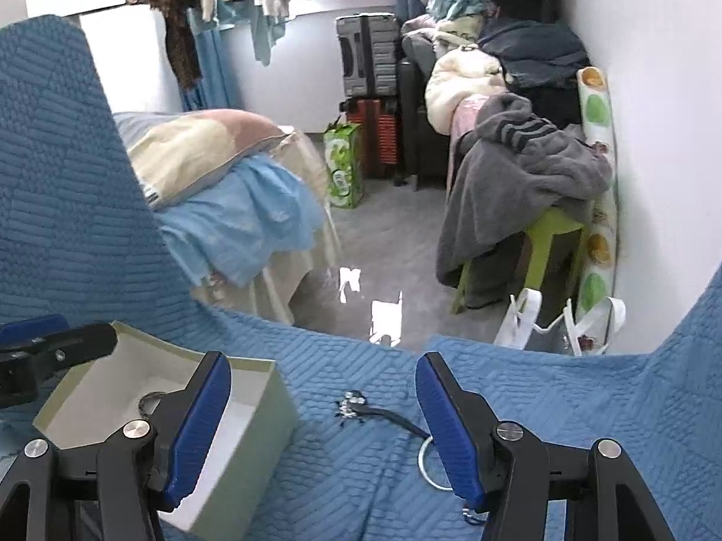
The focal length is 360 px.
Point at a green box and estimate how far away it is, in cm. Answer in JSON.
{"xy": [343, 136], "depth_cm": 141.7}
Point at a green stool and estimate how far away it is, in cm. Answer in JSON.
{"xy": [553, 222], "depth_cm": 62.7}
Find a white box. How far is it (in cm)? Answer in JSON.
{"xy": [95, 399], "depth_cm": 37.3}
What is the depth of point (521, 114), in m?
0.695
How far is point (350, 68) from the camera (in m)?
1.476
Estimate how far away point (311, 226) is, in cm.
85.9
